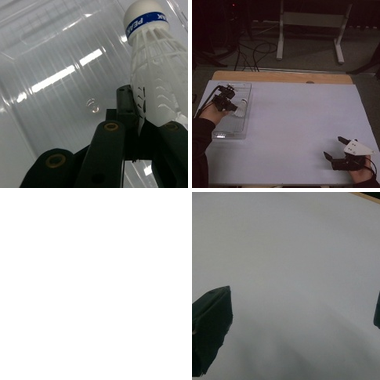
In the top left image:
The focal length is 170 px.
Prompt: Calculate the distance from the surface at (80, 111) to the surface at (103, 30). Tell me briefly.
Response: From the surface at (80, 111) to the surface at (103, 30) it is 0.085 meters.

Prompt: farther from camera: the surface at (80, 111) than the surface at (171, 157)? Return a boolean.
Response: true

Prompt: How far off is the surface at (103, 30) from whoever took this picture? Tell me briefly.
Response: From where the picture was taken, the surface at (103, 30) is about 0.174 meters away.

Prompt: What's the camera's distance to the surface at (110, 52)? Tell me briefly.
Response: The surface at (110, 52) appears at a camera distance of 0.171 meters.

Prompt: Say the depth of the surface at (150, 147). Tell me briefly.
Response: Looking through the camera, the surface at (150, 147) is about 0.080 meters away.

Prompt: Give me the range from the camera to the surface at (20, 33). Tell me briefly.
Response: From where the picture was taken, the surface at (20, 33) is about 0.184 meters away.

Prompt: What depth would a depth sensor at the camera report for the surface at (53, 43)? Tell me briefly.
Response: The camera is separated from the surface at (53, 43) by 0.179 meters.

